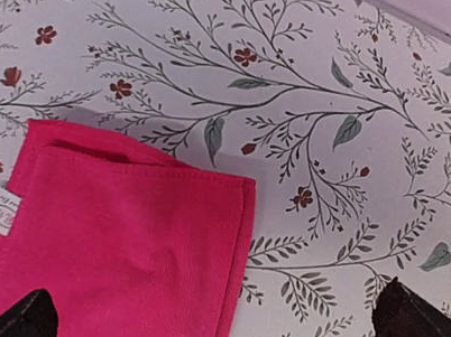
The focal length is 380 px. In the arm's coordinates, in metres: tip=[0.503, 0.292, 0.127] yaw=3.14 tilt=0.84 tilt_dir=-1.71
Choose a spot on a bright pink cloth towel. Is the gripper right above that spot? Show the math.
Bright pink cloth towel: at (134, 236)
Going straight down, the gripper lands at: (188, 289)
Error right in the picture ≈ -0.029 m
Error up in the picture ≈ 0.029 m
Picture right, in the arm's axes = (cos(yaw), sin(yaw)) = (cos(3.14), sin(3.14)) = (-1.000, 0.002)
Picture up, in the arm's axes = (-sin(yaw), cos(yaw)) = (-0.002, -1.000)
Move = error right × picture right + error up × picture up = -0.029 × (-1.000, 0.002) + 0.029 × (-0.002, -1.000) = (0.029, -0.029) m
New position = tip + move = (0.503, 0.292) + (0.029, -0.029) = (0.532, 0.263) m
Distance to move = √(0.029² + (-0.029)²) = 0.041 m
Lined up (within 0.02 m)? 0.041 ≥ 0.02, so no
